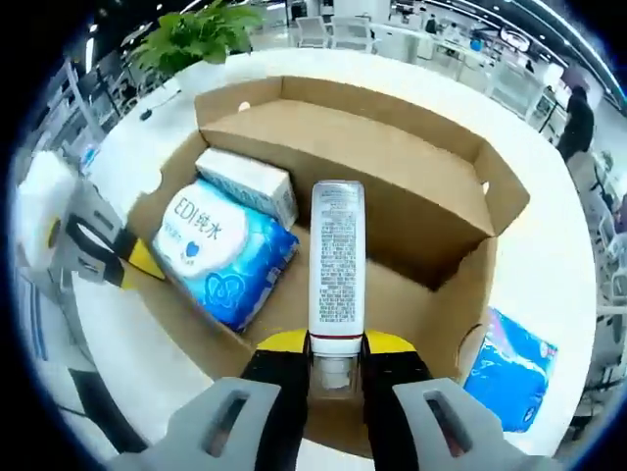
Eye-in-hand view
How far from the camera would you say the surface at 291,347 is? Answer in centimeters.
Its depth is about 8.5 centimeters.
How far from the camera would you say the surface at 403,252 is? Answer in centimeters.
Its depth is about 17.2 centimeters.
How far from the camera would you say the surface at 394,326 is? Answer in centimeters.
Its depth is about 16.7 centimeters.
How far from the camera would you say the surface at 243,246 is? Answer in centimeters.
Its depth is about 14.4 centimeters.
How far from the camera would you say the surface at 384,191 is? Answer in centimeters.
Its depth is about 13.1 centimeters.
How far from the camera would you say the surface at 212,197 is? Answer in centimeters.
Its depth is about 16.3 centimeters.
